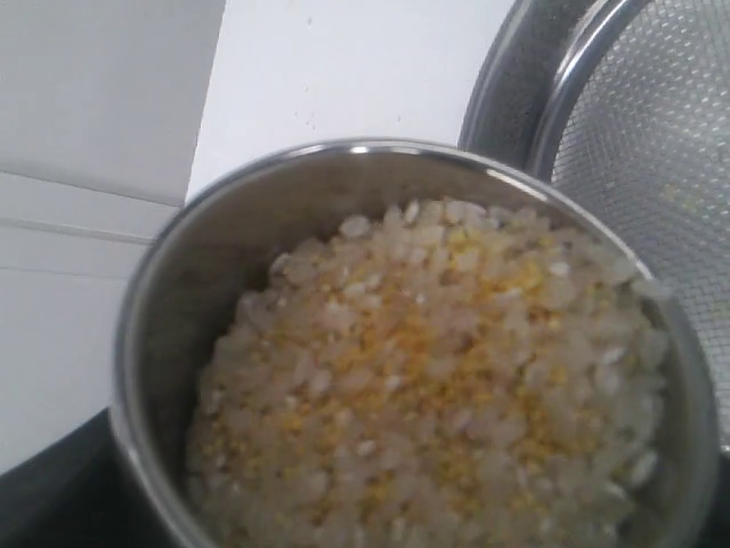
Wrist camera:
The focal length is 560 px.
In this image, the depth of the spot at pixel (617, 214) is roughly 0.184 m.
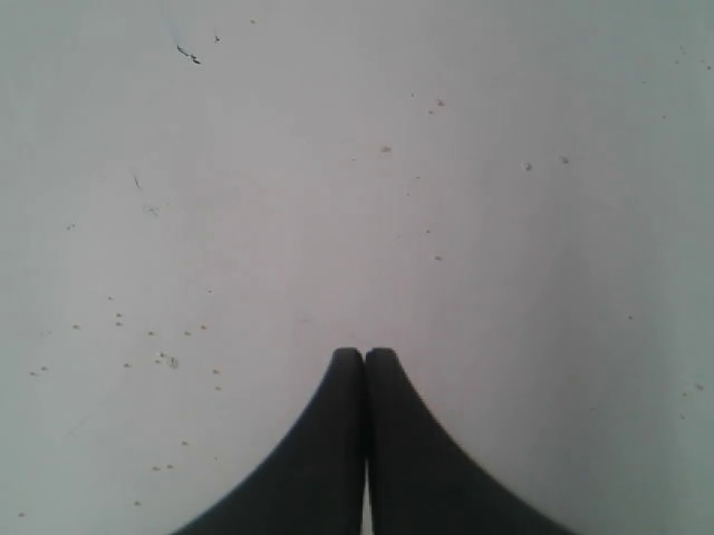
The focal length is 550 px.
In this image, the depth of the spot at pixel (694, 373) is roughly 0.278 m.
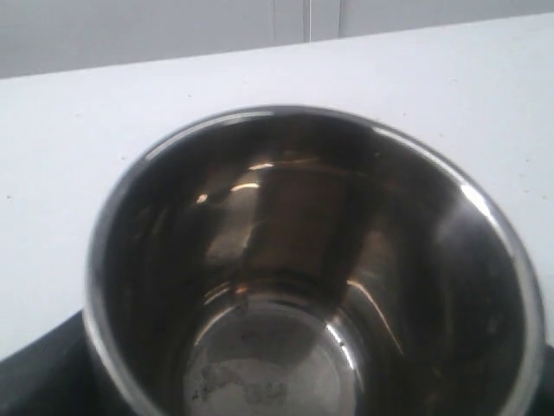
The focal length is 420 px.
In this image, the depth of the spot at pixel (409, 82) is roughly 0.291 m.
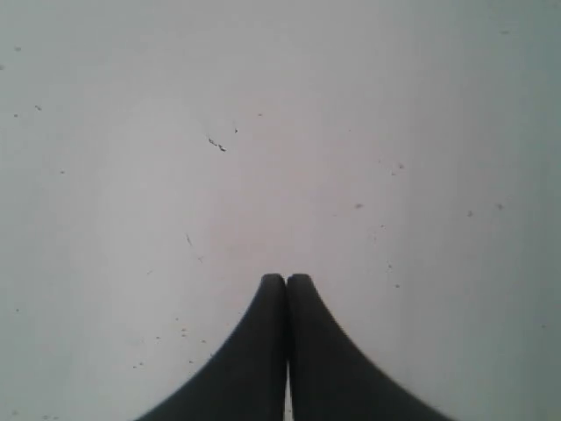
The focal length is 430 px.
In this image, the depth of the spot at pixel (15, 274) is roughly 0.301 m.
